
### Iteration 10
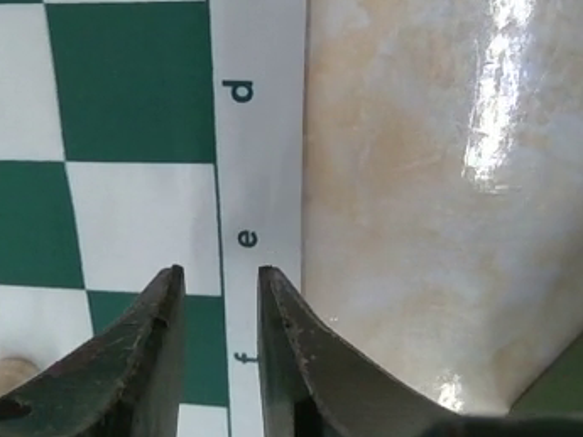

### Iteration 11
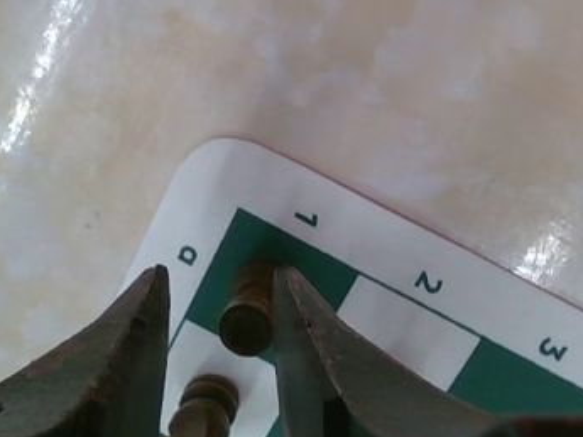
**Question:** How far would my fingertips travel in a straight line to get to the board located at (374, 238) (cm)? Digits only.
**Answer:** 5.0

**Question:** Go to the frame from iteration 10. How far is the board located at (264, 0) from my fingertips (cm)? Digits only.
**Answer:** 6.2

